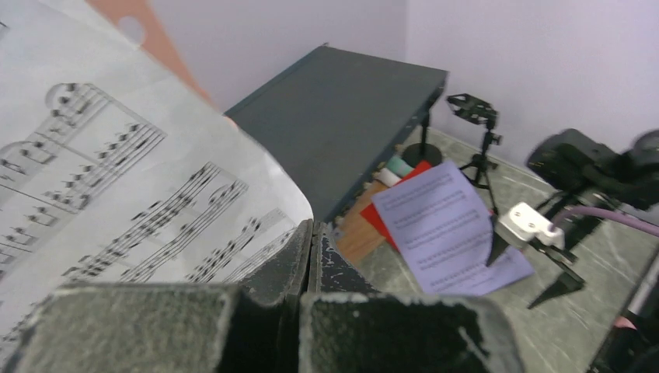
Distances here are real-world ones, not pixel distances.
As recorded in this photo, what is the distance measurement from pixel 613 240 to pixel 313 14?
76.0 centimetres

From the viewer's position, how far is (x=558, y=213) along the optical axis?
44.0cm

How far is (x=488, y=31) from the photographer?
0.761 m

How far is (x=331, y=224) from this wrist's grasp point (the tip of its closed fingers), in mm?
271

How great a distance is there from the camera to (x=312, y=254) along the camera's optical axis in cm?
10.1

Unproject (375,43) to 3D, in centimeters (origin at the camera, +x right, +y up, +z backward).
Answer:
(12.1, 37.5, -86.1)

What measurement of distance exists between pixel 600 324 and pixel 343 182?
51.7 centimetres

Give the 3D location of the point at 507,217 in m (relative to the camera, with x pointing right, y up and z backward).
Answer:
(0.219, -0.036, -0.408)

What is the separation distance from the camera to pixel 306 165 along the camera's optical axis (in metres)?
0.465

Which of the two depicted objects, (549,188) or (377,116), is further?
(549,188)

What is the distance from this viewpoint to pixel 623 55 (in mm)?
604

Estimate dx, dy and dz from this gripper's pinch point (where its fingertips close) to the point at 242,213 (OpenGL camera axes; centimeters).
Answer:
(-3.6, 0.5, -1.5)

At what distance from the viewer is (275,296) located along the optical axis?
70 mm

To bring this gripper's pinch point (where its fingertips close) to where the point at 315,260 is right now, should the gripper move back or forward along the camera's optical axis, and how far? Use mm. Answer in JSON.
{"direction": "back", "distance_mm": 53}

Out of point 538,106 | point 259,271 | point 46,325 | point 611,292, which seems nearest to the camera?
point 46,325

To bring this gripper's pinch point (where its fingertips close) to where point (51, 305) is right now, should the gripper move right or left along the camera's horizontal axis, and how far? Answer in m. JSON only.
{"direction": "left", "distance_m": 0.022}

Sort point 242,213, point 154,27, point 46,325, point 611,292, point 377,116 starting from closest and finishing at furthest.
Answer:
point 46,325
point 242,213
point 154,27
point 377,116
point 611,292

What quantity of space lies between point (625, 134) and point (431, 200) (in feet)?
1.316

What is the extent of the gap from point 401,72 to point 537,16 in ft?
1.078

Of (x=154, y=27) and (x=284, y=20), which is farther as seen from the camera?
(x=284, y=20)

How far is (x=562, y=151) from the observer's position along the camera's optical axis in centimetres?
41.7

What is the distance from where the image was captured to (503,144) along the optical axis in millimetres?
894

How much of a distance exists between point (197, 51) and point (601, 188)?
2.016 ft

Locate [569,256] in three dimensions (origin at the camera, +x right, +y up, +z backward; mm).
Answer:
(296, -84, -409)

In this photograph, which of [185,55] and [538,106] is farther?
[538,106]

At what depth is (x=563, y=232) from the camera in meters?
0.403

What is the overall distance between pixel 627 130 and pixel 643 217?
200 millimetres
